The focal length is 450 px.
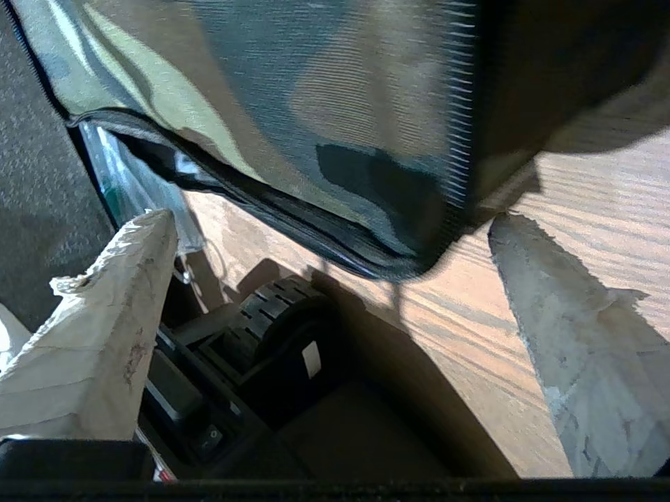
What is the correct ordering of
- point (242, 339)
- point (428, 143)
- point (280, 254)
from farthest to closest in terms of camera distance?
point (280, 254)
point (242, 339)
point (428, 143)

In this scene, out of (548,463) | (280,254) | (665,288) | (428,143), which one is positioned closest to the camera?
(428,143)

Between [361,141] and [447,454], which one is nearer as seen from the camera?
[361,141]

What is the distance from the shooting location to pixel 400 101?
0.353 ft

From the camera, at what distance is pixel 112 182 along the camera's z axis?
690 mm

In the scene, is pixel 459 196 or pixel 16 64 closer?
pixel 459 196

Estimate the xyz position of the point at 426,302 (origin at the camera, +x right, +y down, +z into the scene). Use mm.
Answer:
(80, 46, 414)

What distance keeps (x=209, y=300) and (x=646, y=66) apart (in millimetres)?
835

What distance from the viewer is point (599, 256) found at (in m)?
0.278

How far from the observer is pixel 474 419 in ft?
1.482

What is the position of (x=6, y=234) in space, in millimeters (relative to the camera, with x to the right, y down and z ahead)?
(-517, -26, 656)

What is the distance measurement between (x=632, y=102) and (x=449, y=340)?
247mm

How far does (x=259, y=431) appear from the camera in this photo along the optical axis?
1.261ft

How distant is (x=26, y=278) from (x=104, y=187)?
0.209 m

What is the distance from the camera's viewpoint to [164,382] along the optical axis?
1.357ft

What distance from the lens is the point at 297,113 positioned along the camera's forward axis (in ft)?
0.446

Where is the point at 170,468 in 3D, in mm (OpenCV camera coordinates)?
(-133, 175, 347)

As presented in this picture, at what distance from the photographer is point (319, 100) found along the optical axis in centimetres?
12.5

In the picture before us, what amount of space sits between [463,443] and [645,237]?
0.316 meters

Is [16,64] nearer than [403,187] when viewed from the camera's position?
No

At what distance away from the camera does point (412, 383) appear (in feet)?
1.646

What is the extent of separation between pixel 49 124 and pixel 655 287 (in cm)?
76.4

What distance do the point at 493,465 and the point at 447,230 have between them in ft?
1.389
